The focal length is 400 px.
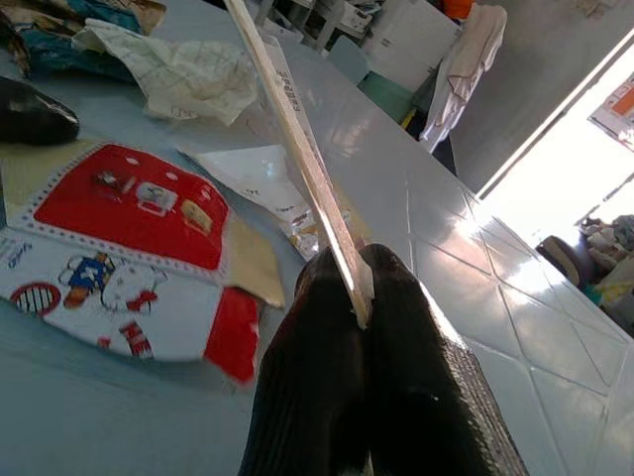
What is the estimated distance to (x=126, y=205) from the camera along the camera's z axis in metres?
0.178

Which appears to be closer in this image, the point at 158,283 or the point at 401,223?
the point at 158,283

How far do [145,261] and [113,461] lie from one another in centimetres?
7.4

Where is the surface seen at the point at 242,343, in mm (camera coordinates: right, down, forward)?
(-30, 44, 159)

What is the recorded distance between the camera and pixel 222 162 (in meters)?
0.264

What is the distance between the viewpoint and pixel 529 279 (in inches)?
18.04

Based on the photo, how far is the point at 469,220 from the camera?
0.499 meters

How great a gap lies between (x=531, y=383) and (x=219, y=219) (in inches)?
9.53

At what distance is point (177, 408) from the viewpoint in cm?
13.2

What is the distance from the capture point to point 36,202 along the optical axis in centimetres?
15.7

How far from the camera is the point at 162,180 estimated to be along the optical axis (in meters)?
0.202

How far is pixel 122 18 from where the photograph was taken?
29.3 centimetres

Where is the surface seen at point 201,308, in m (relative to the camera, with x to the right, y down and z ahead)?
(-0.047, 0.031, 0.162)

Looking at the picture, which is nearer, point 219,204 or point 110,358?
point 110,358

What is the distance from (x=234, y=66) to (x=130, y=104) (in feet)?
0.241

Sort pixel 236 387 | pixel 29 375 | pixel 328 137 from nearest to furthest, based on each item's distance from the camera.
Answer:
pixel 29 375
pixel 236 387
pixel 328 137

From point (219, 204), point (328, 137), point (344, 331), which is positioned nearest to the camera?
point (344, 331)

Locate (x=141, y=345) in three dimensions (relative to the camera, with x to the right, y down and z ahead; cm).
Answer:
(-6.1, 3.9, 13.8)

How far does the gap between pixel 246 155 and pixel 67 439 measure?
0.664 ft

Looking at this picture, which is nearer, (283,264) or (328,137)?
(283,264)

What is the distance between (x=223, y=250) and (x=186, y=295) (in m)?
0.035

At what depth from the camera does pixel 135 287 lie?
0.153 metres

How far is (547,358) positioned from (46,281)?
0.349 meters
